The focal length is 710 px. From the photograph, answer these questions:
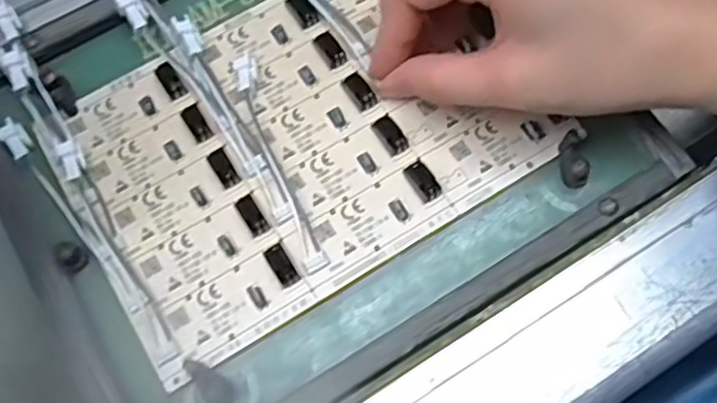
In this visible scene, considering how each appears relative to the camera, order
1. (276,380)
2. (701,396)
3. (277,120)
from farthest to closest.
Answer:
(701,396) > (277,120) > (276,380)

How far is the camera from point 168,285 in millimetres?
277

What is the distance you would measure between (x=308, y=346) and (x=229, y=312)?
3.4 centimetres

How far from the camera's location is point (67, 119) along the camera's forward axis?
0.30 metres

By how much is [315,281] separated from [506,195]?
3.33 inches

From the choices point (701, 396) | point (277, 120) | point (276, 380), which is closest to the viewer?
point (276, 380)

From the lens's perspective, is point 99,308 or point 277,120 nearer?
point 99,308

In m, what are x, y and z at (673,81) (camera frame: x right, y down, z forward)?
(0.109, -0.041, 0.245)

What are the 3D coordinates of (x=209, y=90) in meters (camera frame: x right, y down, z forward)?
(-0.063, -0.047, 0.299)

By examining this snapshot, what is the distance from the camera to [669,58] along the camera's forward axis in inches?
9.55

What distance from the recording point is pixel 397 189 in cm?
28.7

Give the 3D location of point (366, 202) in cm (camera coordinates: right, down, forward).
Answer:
(0.3, 0.1, 28.6)

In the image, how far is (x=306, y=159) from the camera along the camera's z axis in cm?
29.3

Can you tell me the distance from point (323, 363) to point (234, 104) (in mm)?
115

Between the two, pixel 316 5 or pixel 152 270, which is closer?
pixel 152 270

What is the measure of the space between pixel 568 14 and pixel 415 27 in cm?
5.9

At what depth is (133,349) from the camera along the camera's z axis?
26.8cm

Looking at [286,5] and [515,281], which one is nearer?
[515,281]

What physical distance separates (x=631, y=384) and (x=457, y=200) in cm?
9.3

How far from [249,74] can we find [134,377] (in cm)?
12.9

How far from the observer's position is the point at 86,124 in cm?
30.2

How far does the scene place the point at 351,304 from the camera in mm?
272

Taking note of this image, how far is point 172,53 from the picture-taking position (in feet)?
0.99
